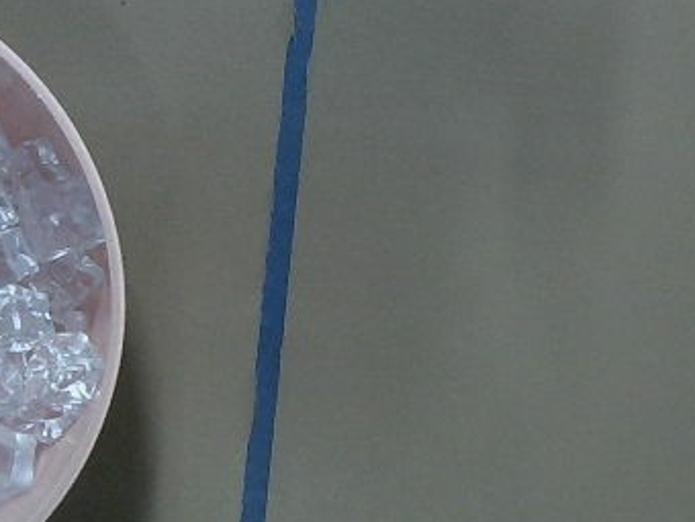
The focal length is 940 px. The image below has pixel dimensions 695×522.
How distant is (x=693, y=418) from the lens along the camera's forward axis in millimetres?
386

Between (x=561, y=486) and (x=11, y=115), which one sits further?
(x=561, y=486)

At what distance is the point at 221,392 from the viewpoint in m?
0.378

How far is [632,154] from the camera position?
0.383 m

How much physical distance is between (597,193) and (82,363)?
0.210 metres

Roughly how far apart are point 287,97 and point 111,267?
0.125 metres

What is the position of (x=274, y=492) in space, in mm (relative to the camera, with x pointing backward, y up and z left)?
(-380, -94, 29)

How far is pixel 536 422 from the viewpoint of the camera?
1.258 feet

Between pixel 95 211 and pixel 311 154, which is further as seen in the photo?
pixel 311 154

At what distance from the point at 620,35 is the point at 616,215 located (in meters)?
0.072

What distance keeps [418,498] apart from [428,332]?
6.7cm

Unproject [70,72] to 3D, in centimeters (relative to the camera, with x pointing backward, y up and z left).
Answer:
(-37.4, 7.5, 11.0)

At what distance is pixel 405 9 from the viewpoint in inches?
14.92

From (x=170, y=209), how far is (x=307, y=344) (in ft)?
0.253

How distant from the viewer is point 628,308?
38.4cm

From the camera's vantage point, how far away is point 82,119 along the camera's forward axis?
37.4 cm

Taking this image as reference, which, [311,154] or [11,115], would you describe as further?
[311,154]

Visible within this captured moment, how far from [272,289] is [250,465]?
0.235ft

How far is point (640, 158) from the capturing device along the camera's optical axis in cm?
38.3

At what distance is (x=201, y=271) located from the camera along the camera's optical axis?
0.377 m

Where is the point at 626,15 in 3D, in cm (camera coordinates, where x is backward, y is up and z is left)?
(-38.2, 9.8, -11.1)
